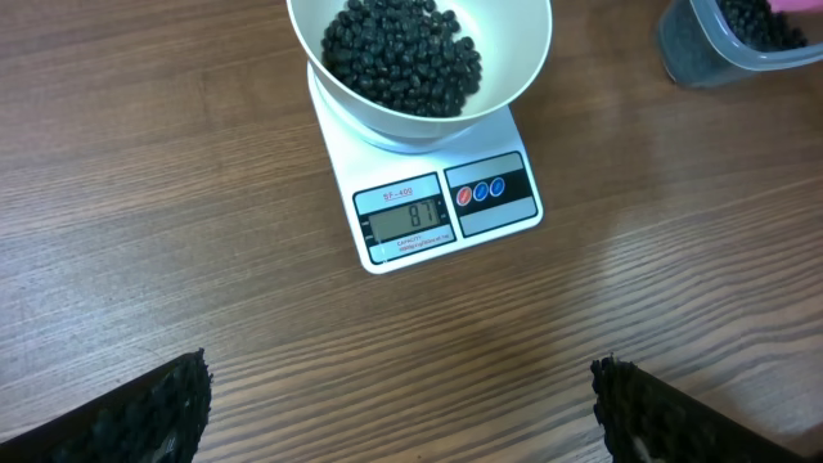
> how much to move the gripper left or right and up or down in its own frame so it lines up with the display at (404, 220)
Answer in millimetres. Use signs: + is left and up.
+6, -57
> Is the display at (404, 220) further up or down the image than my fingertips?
up
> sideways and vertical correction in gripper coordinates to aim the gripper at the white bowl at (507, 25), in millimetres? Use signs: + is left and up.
-69, +75
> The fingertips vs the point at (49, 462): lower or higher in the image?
higher
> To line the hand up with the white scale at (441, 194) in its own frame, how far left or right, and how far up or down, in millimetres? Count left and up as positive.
-22, -43
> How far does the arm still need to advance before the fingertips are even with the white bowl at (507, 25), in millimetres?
269
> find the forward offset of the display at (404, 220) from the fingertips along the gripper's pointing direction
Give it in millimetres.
213
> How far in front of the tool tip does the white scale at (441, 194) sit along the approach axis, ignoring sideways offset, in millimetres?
229
